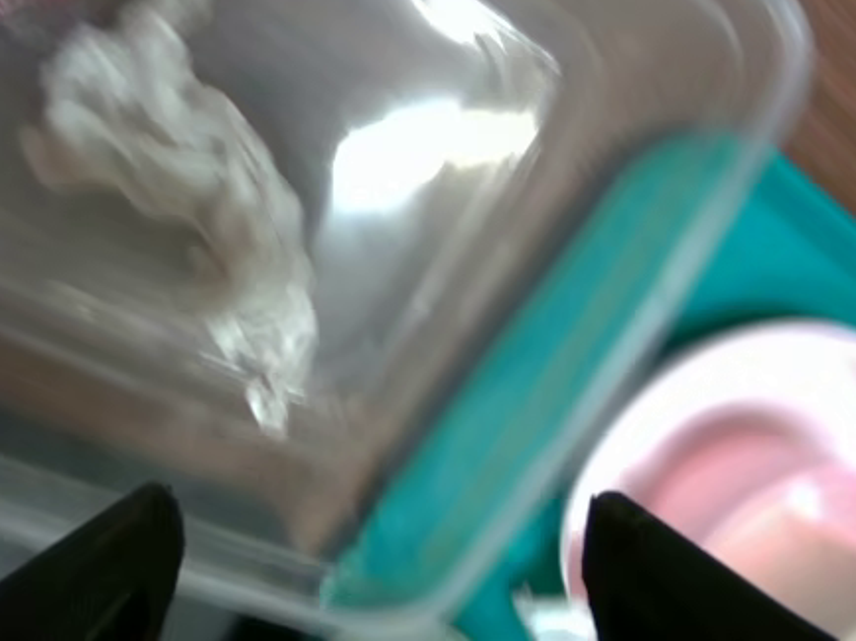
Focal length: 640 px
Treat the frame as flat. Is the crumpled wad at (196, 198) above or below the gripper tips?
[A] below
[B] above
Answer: [B] above
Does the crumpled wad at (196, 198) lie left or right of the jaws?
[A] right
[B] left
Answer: [B] left
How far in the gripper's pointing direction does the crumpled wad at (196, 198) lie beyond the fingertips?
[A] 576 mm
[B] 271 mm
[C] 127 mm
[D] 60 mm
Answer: [C] 127 mm
